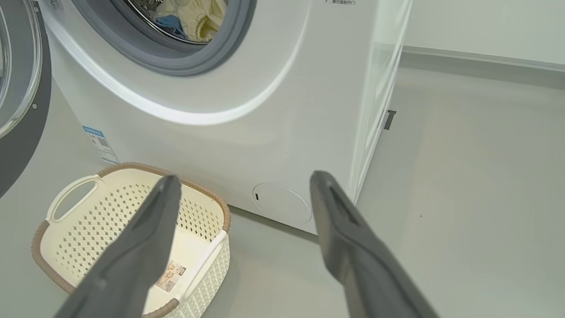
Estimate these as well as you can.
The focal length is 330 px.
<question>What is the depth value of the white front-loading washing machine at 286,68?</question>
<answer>around 14.8 in</answer>
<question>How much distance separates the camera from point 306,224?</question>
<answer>around 23.0 in</answer>
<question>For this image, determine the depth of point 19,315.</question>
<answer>around 21.0 in</answer>
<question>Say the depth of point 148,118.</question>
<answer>around 21.8 in</answer>
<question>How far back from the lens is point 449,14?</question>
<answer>around 33.2 in</answer>
